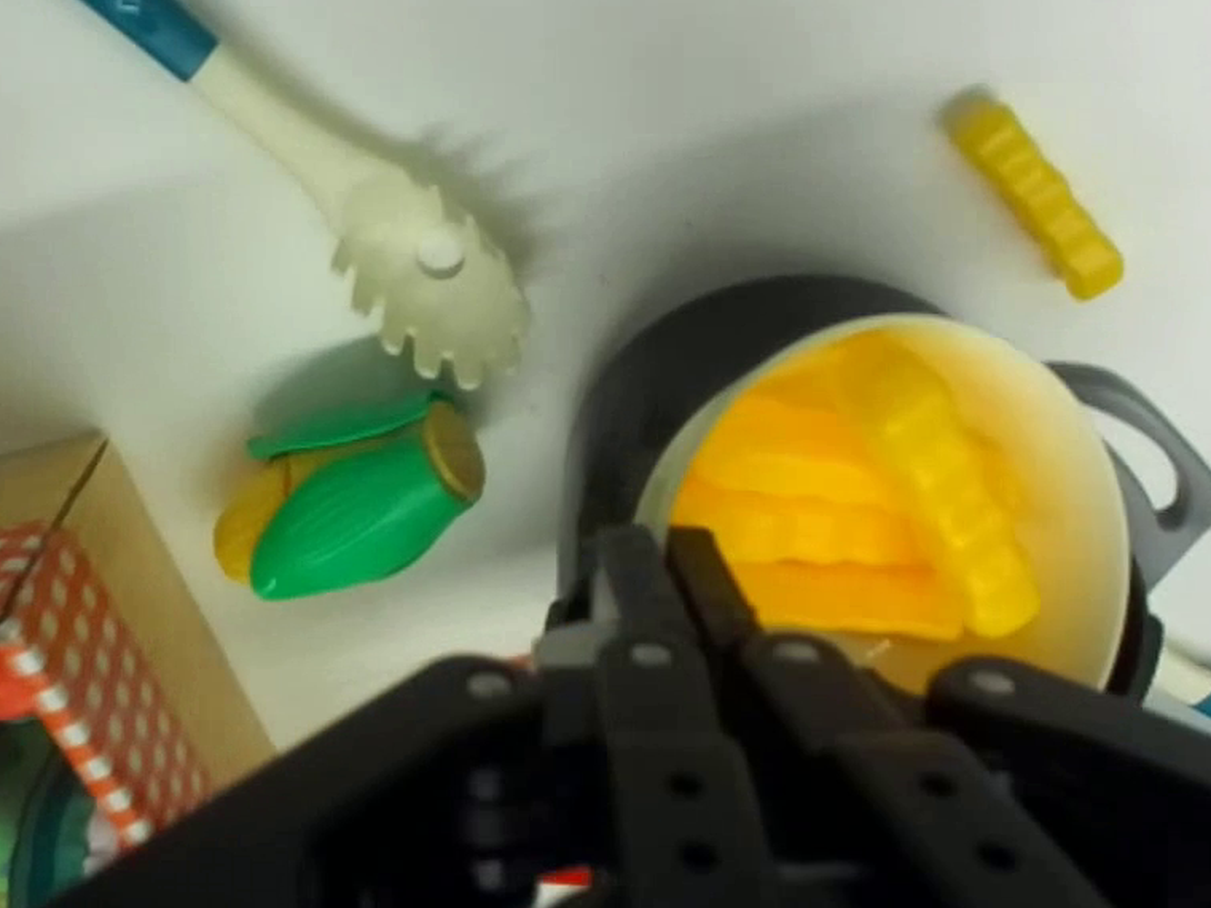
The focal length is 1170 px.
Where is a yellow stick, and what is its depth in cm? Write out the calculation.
Location: (1036, 196)
Edges: (958, 96), (1108, 290)
Apparent size = sqrt((1108 - 958)^2 + (290 - 96)^2) = 245 px
Physical size: about 5.6 cm
Depth = focal length * physical size / apparent size = 1170 * 5.6 / 245 = 26.7 cm
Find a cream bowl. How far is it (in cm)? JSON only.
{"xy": [1077, 542], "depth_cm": 18.5}
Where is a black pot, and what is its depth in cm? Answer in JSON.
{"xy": [666, 387], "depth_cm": 25.8}
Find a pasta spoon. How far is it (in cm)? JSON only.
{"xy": [429, 255], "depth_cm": 27.2}
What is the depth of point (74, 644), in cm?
25.5
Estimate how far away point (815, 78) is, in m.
0.254
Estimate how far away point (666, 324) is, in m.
0.282
